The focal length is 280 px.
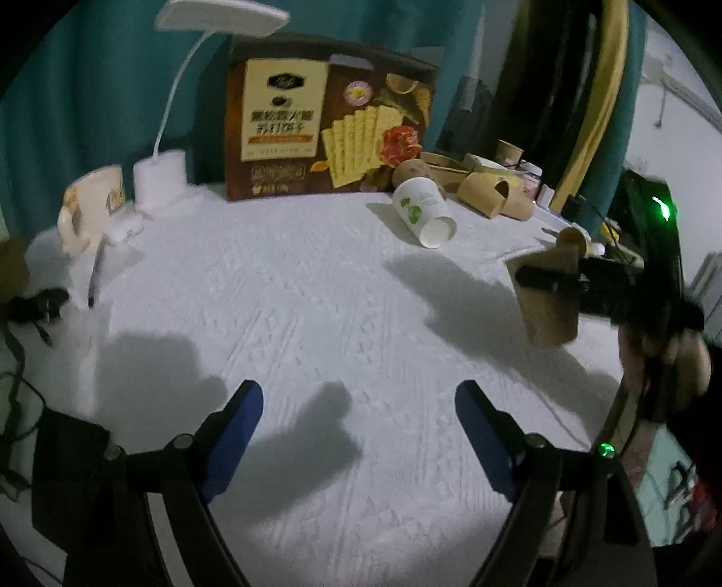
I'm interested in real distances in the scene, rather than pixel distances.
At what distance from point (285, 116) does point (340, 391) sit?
1.162 feet

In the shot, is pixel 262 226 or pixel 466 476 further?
pixel 262 226

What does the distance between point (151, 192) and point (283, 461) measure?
0.398m

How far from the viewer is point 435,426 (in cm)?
17.9

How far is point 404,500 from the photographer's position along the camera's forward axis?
13.8cm

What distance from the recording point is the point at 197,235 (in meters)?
0.291

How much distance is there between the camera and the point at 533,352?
0.248m

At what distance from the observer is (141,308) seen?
0.651ft

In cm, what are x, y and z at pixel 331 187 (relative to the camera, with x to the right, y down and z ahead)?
(-4.3, -19.6, 42.1)

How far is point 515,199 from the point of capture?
47.3cm

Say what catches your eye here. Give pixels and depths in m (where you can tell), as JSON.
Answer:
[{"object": "white textured cloth", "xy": [315, 293], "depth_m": 0.254}, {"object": "white paper cup", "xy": [422, 211], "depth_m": 0.327}, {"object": "cream mug", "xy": [89, 207]}, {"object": "white desk lamp", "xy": [161, 175], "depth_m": 0.295}, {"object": "brown cracker box", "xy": [329, 121], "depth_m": 0.337}]

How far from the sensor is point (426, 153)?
0.566 metres

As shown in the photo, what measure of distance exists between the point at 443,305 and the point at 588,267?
0.160 meters

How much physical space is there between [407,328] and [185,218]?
324 millimetres

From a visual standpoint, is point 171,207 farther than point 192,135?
No

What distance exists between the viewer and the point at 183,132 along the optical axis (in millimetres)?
335

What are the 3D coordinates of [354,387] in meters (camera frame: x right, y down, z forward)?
(-0.002, 0.057, 0.193)

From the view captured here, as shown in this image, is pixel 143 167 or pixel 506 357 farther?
pixel 143 167
